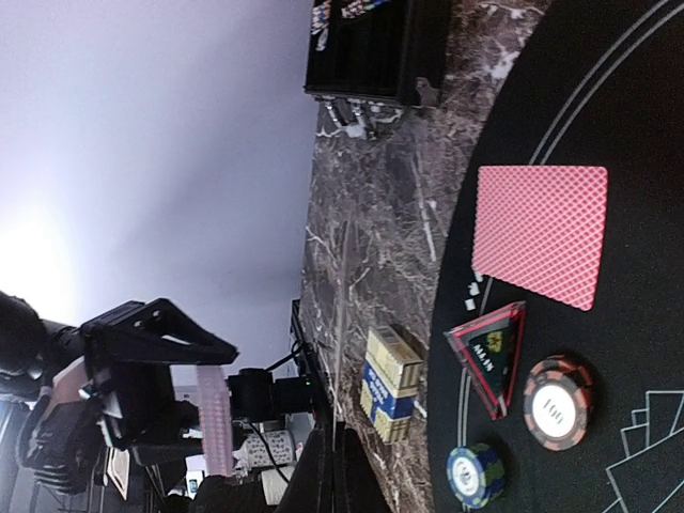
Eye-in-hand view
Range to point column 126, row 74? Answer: 0.468 metres
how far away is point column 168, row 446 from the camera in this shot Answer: 0.208 metres
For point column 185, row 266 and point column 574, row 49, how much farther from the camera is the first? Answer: 0.524 metres
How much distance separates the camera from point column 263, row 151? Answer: 0.595 metres
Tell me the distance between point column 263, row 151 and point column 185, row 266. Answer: 0.258 metres
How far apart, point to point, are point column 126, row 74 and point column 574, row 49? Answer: 0.588 metres
